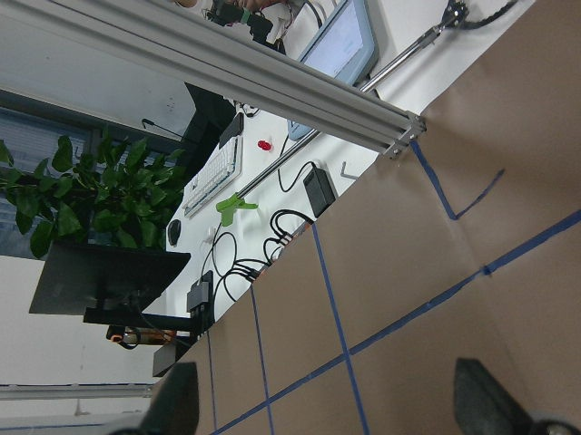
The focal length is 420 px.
Guess how far pixel [158, 280] is from the lens. No need to be exact.
1146 mm.
Guess how far pixel [432, 77] is from the lens. No need to be exact.
678 mm.
Guess how far pixel [309, 229] is from the lens. No need to be exact.
760 mm.
Guess how far pixel [290, 144] is from the lens. No need to be exact.
1023 mm.
Guess how far pixel [161, 27] is from the lens. No need to be exact.
397 mm.
